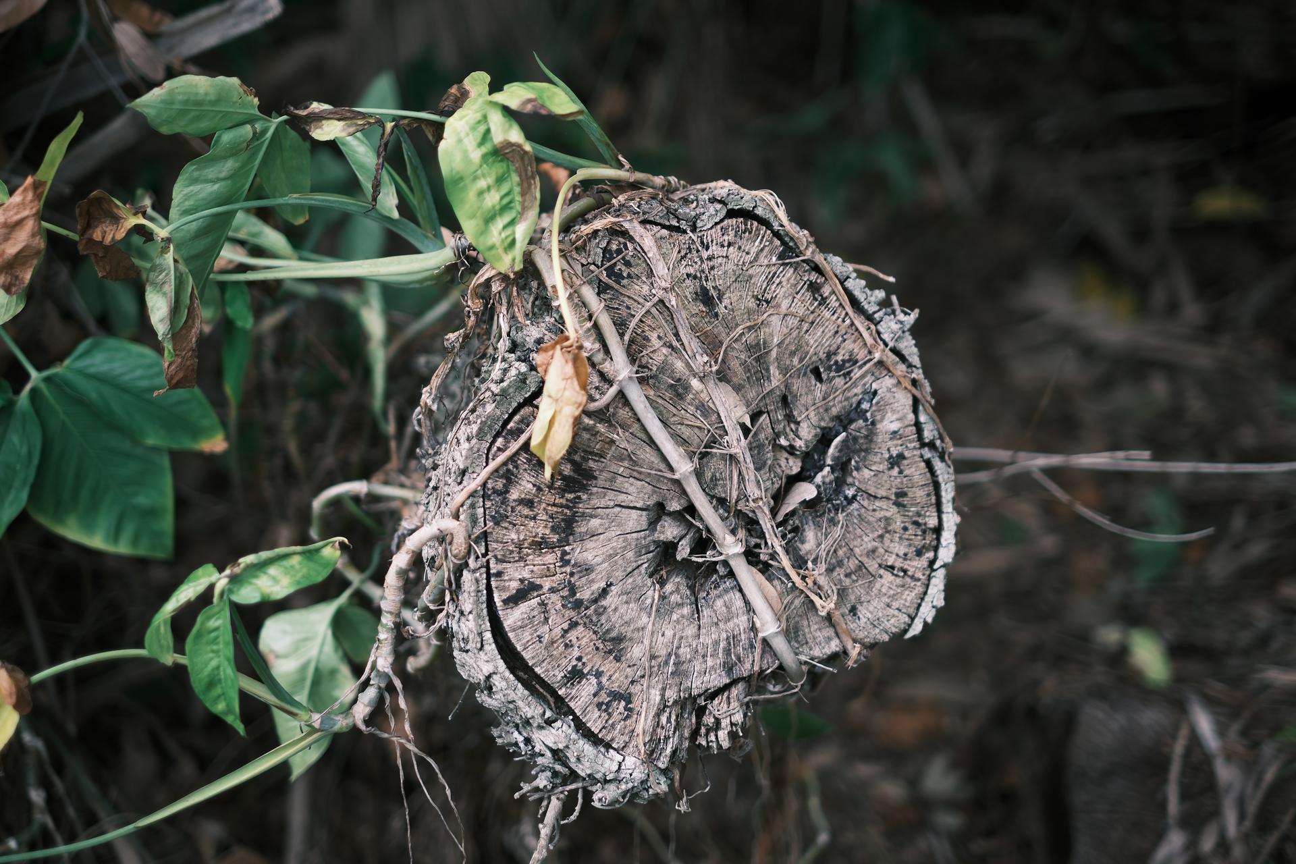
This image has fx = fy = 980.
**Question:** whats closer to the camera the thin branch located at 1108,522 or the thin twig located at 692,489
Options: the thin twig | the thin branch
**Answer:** the thin twig

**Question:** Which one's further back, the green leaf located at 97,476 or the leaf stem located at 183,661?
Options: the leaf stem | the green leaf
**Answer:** the green leaf

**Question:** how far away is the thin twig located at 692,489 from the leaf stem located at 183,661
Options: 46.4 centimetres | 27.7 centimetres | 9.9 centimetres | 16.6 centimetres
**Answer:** 16.6 centimetres

